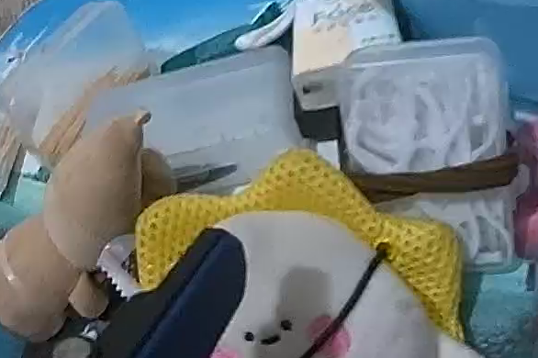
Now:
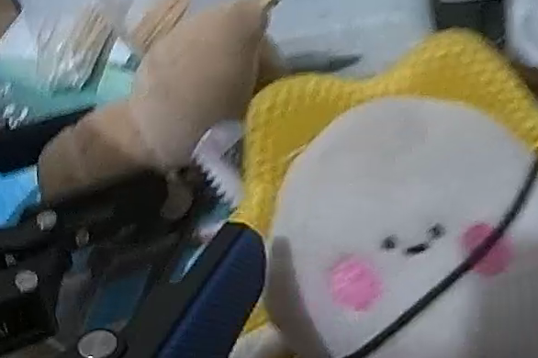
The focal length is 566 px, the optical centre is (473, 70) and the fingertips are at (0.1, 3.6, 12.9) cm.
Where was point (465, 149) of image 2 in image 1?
[312, 251]
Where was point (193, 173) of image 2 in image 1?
[101, 276]
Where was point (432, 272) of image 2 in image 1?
out of view
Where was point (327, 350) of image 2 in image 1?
out of view
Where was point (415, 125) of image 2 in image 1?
[270, 234]
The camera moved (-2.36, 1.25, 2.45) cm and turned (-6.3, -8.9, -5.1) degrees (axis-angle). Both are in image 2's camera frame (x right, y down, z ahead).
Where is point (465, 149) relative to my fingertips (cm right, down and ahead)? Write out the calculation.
In image 1: (312, 251)
Lens distortion: too large to triangulate
Depth ≈ 12.7 cm
Right of the camera = (x - centre x) · depth / focal length = (465 - 473) · 12.7 / 566 = -0.2 cm
Down from the camera = (y - centre y) · depth / focal length = (149 - 70) · 12.7 / 566 = 1.8 cm
Offset = (right, down, depth) - fingertips = (-0.2, 1.8, 12.7) - (0.1, 3.6, 12.9) = (-0.3, -1.8, -0.2) cm
Between the fingers? no
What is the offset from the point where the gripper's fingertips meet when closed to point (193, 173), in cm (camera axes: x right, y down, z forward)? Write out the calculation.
In image 1: (101, 276)
Lens distortion: too large to triangulate
Depth ≈ 18.7 cm
Right of the camera ≈ -10.3 cm
Down from the camera ≈ 3.8 cm
Offset = (right, down, depth) - fingertips = (-10.3, 3.8, 18.7) - (0.1, 3.6, 12.9) = (-10.4, 0.2, 5.8) cm
Between the fingers? no
